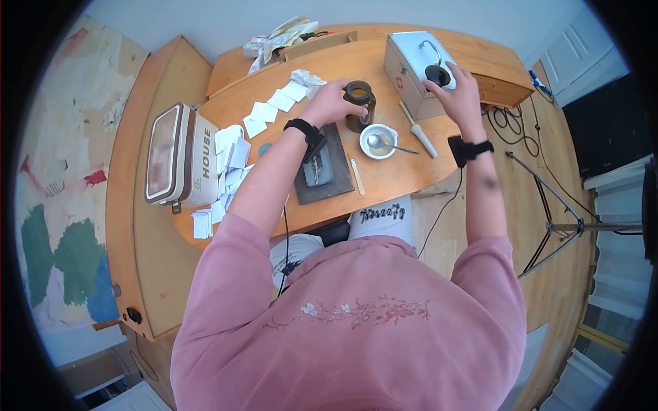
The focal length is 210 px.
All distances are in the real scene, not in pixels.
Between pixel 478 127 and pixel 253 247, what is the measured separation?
0.45 meters

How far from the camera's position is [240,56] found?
827 millimetres

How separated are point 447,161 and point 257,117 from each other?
590 mm

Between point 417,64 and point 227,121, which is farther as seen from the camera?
point 227,121

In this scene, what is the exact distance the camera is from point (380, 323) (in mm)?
244

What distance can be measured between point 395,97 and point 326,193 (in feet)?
1.19

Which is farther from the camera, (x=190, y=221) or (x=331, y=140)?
(x=190, y=221)

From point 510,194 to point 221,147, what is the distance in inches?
62.44

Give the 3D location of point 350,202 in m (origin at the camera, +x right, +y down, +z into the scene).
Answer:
(0.033, -0.021, 0.552)

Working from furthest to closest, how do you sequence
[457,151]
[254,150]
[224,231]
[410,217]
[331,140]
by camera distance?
[410,217] > [254,150] > [331,140] > [457,151] > [224,231]

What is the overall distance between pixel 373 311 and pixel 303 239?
1.492 ft

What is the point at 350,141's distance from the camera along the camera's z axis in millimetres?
558

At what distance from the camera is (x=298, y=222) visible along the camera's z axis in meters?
0.56

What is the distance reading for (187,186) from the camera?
1.465ft

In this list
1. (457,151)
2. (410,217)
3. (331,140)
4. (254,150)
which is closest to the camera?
(457,151)

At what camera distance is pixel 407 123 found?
548mm

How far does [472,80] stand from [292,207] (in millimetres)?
546

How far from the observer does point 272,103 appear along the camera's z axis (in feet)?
1.92

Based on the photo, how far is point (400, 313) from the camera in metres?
0.26

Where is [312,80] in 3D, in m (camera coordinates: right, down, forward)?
(-0.078, -0.406, 0.563)

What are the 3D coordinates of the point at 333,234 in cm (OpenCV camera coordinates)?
(-1.5, 8.7, 76.5)

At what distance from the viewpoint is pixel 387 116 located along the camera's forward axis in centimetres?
55.8

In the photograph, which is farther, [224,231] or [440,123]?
[440,123]
